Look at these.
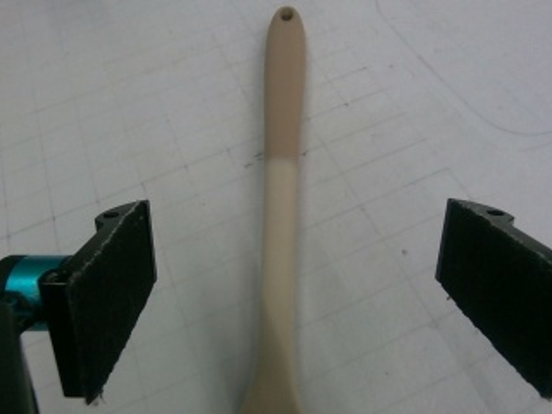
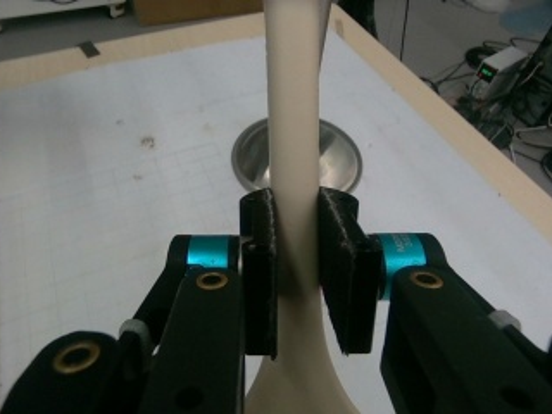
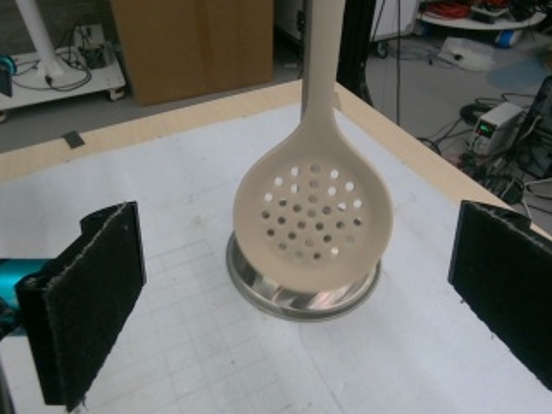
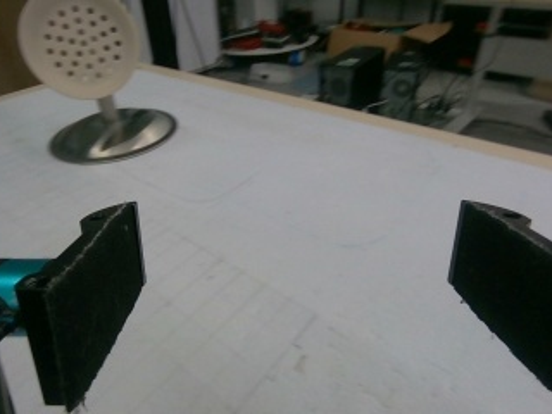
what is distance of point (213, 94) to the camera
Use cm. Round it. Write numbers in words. fifty-four centimetres
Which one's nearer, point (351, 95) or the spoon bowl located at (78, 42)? the spoon bowl located at (78, 42)
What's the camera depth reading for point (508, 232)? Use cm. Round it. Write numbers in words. eight centimetres
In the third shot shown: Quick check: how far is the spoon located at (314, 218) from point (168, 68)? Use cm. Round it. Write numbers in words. one hundred eighty centimetres
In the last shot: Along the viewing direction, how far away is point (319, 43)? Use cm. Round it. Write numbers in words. three hundred fifteen centimetres
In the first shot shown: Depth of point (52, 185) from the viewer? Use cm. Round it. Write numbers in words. nineteen centimetres
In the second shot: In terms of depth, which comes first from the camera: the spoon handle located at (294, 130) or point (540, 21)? the spoon handle located at (294, 130)
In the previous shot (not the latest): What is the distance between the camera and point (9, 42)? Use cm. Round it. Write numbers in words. two hundred eleven centimetres
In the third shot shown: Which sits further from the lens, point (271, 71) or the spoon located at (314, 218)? point (271, 71)
